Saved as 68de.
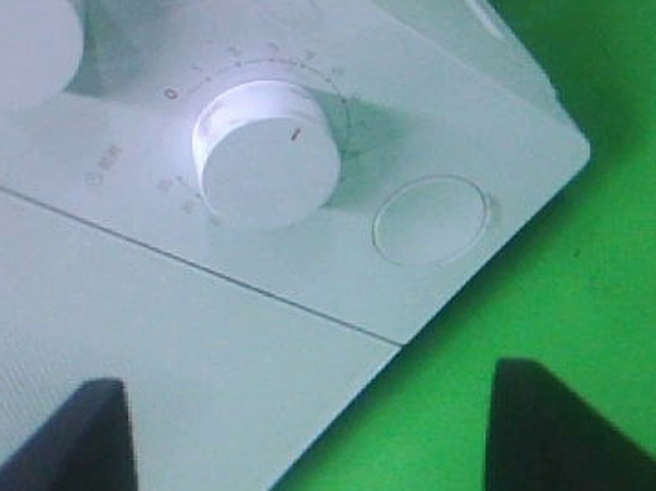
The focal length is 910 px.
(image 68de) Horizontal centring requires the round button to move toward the left.
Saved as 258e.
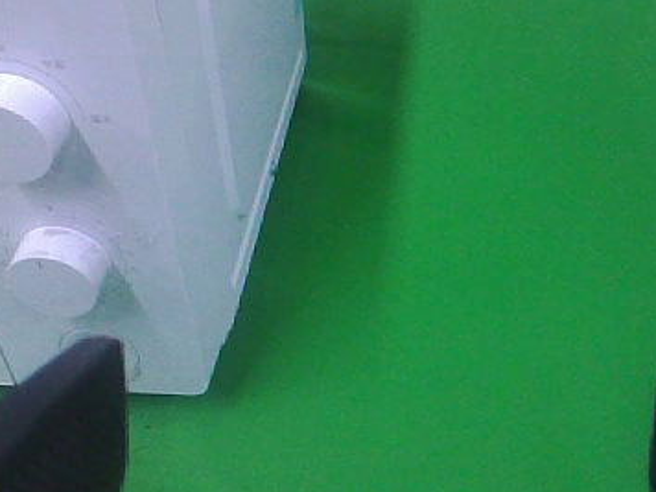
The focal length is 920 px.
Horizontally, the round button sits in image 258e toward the left.
